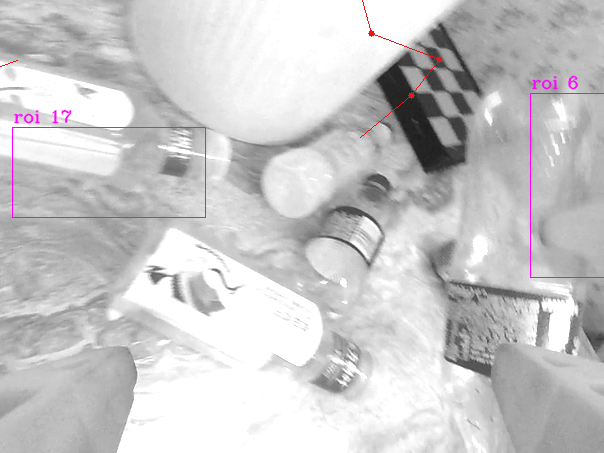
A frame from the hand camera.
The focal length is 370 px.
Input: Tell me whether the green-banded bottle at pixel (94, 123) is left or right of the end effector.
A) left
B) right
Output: A
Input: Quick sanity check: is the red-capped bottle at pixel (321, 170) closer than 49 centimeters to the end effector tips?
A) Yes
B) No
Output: A
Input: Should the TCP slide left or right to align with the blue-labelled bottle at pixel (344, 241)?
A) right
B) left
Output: A
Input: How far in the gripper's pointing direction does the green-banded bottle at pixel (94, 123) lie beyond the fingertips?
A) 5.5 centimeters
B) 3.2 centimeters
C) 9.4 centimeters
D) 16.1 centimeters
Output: D
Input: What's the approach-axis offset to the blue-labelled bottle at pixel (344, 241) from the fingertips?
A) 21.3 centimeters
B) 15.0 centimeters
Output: A
